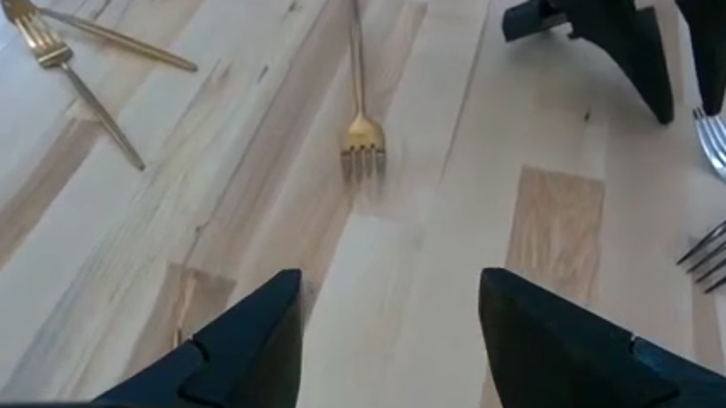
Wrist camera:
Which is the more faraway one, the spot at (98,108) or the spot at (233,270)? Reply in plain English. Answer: Ranking the spot at (98,108) and the spot at (233,270) by depth, the farther comes out as the spot at (98,108).
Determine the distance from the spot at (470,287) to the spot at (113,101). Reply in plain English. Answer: The 3D distance between the spot at (470,287) and the spot at (113,101) comes to 11in.
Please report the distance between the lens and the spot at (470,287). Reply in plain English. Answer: From where the picture was taken, the spot at (470,287) is about 11in away.
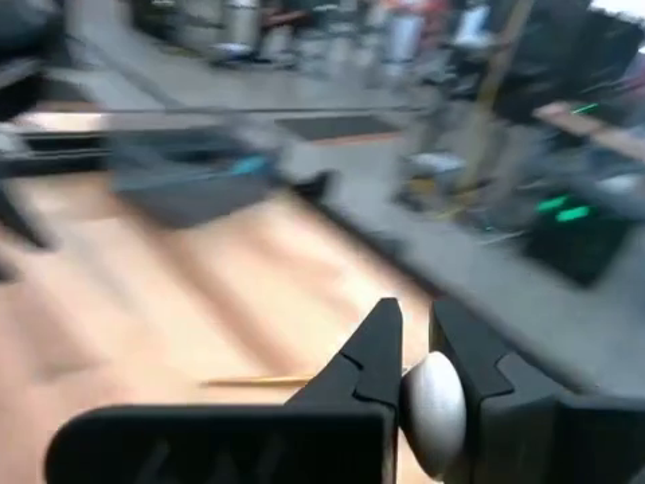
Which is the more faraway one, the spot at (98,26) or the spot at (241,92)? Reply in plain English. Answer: Ranking the spot at (98,26) and the spot at (241,92) by depth, the farther comes out as the spot at (98,26).
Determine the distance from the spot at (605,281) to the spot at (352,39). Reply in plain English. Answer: The 3D distance between the spot at (605,281) and the spot at (352,39) comes to 146in.
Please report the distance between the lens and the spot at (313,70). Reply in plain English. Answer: From where the picture was taken, the spot at (313,70) is about 203in away.
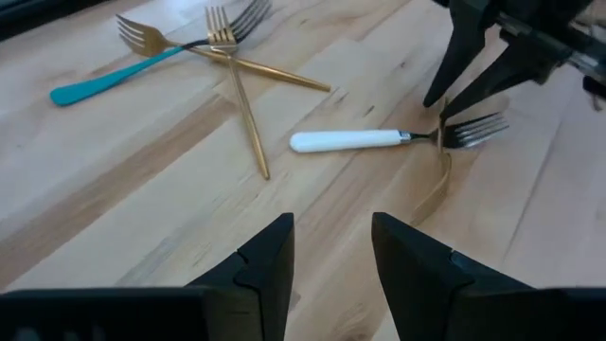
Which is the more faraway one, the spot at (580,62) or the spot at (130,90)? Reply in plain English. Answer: Ranking the spot at (580,62) and the spot at (130,90) by depth, the farther comes out as the spot at (130,90).
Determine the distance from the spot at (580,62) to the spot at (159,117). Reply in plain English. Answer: The 3D distance between the spot at (580,62) and the spot at (159,117) comes to 12in.
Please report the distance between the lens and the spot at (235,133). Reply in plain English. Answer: From where the picture was taken, the spot at (235,133) is about 10in away.
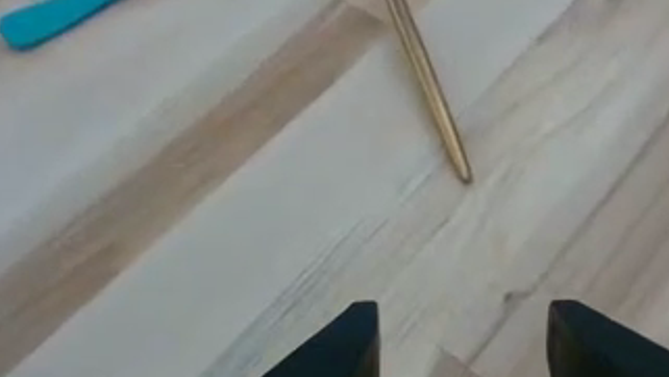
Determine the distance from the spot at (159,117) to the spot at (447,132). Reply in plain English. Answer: The 3D distance between the spot at (159,117) and the spot at (447,132) comes to 4in.
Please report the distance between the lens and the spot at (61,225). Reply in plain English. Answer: From where the picture was taken, the spot at (61,225) is about 9in away.
